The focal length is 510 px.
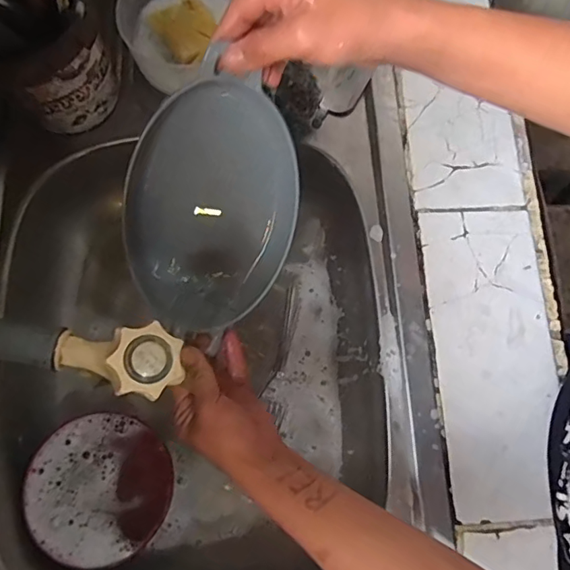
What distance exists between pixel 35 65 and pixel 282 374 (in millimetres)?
396

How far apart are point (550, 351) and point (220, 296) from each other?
1.068ft

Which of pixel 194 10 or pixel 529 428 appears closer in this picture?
pixel 529 428

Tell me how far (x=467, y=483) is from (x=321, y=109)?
0.405 metres

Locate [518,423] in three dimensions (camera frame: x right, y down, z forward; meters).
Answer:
(0.220, 0.130, 0.478)

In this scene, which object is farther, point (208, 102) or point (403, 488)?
point (403, 488)

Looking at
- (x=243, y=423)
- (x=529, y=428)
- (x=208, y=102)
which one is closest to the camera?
(x=208, y=102)

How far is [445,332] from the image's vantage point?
0.496 metres

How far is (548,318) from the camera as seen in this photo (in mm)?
504

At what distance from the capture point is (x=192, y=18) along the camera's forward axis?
560mm

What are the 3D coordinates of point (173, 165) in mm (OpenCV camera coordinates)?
(-88, -95, 402)

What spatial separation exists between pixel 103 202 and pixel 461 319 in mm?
428

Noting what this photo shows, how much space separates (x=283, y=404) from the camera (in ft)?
1.927

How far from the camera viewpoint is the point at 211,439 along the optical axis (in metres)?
0.422

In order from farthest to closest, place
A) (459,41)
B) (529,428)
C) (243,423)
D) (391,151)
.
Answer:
(391,151)
(529,428)
(243,423)
(459,41)

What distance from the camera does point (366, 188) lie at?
0.535m

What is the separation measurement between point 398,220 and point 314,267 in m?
0.140

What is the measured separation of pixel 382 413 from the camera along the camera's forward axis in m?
0.500

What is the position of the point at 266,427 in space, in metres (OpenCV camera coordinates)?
(-0.016, 0.122, 0.440)

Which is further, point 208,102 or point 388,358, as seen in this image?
point 388,358

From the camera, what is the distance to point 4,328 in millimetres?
368

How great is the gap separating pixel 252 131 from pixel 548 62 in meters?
0.206

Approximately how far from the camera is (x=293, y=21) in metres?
0.314
